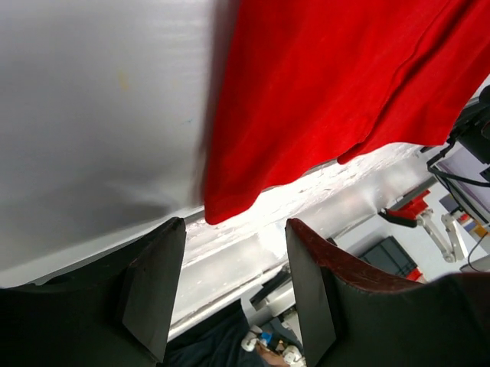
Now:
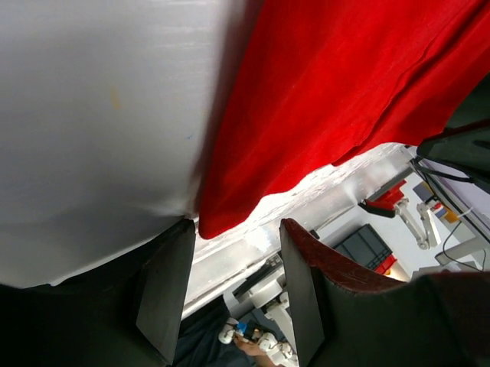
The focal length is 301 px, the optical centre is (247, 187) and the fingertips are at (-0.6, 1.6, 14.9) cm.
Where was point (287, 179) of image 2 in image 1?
[288, 170]
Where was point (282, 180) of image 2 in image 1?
[283, 170]
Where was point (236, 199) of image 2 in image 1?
[237, 186]
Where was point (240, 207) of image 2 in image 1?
[241, 195]
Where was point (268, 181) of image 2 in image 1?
[267, 170]
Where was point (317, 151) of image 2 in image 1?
[317, 144]
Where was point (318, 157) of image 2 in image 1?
[319, 151]
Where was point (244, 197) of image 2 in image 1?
[245, 185]
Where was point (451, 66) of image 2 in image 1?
[446, 64]
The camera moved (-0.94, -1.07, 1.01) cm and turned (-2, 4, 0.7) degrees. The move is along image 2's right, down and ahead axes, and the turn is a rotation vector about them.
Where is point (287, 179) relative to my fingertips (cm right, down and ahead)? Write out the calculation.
Match in image 1: (288, 170)
Lens distortion: small
Corrected for the turn = (288, 170) rotated by (2, -4, -0.7) degrees = (267, 159)
Shift in x = 267 - 287 = -20 px
Pixels from centre = 267 - 247 = 20 px
Depth = (focal length * move right - pixels from centre * move ahead) / shift = (301 * (-0.94) - 20 * 1.01) / (-20) = (-282.94 - 20.2) / (-20) = -303.14 / (-20) = 15.2 cm
Right of the camera = (x - centre x) * depth / focal length = (287 - 247) * 15.2 / 301 = 2.0 cm
Down from the camera = (y - centre y) * depth / focal length = (179 - 187) * 15.2 / 301 = -0.4 cm
From the fingertips = (right, down, depth) - fingertips = (2.0, -0.4, 15.2) - (-0.6, 1.6, 14.9) = (2.6, -2.0, 0.3) cm
Would the fingertips close on that exact spot? no
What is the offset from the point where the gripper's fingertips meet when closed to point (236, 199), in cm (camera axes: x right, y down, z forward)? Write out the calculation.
Match in image 1: (237, 186)
Lens distortion: small
Corrected for the turn = (237, 186) rotated by (2, -4, -0.7) degrees = (216, 176)
Shift in y = 176 - 199 = -23 px
Pixels from centre = 176 - 187 = -11 px
Depth = (focal length * move down - pixels from centre * move ahead) / shift = (301 * (-1.07) - (-11) * 1.01) / (-23) = (-322.07 - (-11.11)) / (-23) = -310.96 / (-23) = 13.5 cm
Right of the camera = (x - centre x) * depth / focal length = (236 - 247) * 13.5 / 301 = -0.5 cm
Down from the camera = (y - centre y) * depth / focal length = (199 - 187) * 13.5 / 301 = 0.5 cm
From the fingertips = (right, down, depth) - fingertips = (-0.5, 0.5, 13.5) - (-0.6, 1.6, 14.9) = (0.1, -1.1, -1.4) cm
Would the fingertips close on that exact spot? no
